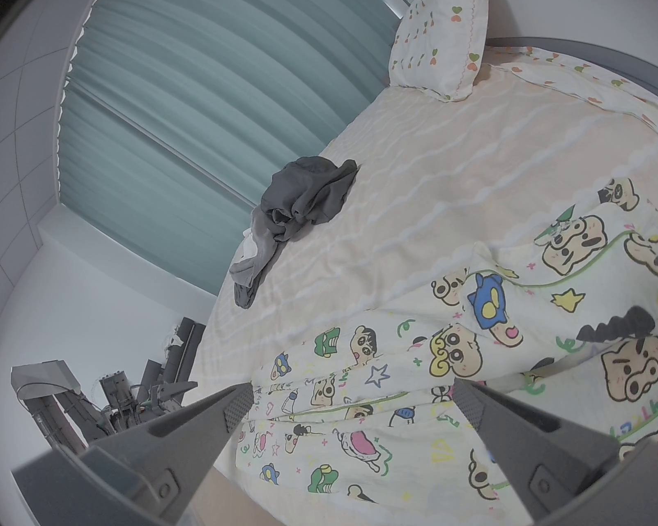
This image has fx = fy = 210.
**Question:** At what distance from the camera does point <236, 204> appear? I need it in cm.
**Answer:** Roughly 173.8 centimeters.

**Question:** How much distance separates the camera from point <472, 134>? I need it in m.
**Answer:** Roughly 0.268 meters.

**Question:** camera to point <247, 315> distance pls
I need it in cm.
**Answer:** Maybe 64.3 centimeters.

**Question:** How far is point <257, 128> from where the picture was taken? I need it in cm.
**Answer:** Estimated at 130.8 centimeters.

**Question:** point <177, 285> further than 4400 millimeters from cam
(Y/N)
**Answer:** N

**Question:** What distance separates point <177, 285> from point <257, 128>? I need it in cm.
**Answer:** Around 215.8 centimeters.

